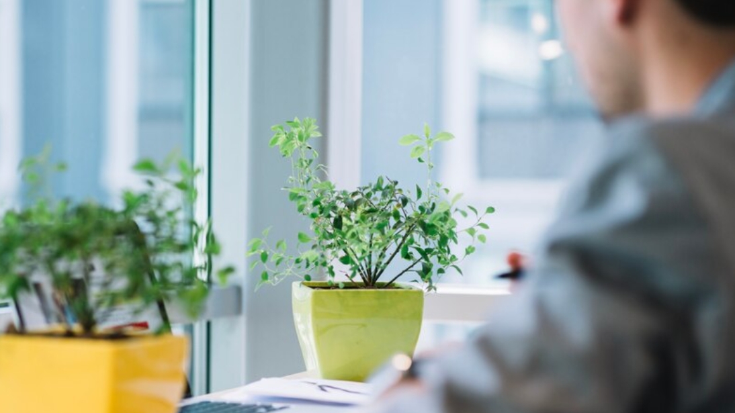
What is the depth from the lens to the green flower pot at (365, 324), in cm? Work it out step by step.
Opposite edges: (292, 317), (422, 317)
True size across the view ≈ 12.1 cm
Apparent size = 422 - 292 = 130 px
Focal length ≈ 2350 px
Distance from the camera = focal length × true size / apparent size = 2350 × 12.1 / 130 = 218.7 cm
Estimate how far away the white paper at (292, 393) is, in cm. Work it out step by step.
Opposite edges: (230, 392), (369, 399)
True size across the view ≈ 12.2 cm
Apparent size = √((369 - 230)² + (399 - 392)²) = 139 px
Distance from the camera = focal length × true size / apparent size = 2350 × 12.2 / 139 = 206.3 cm
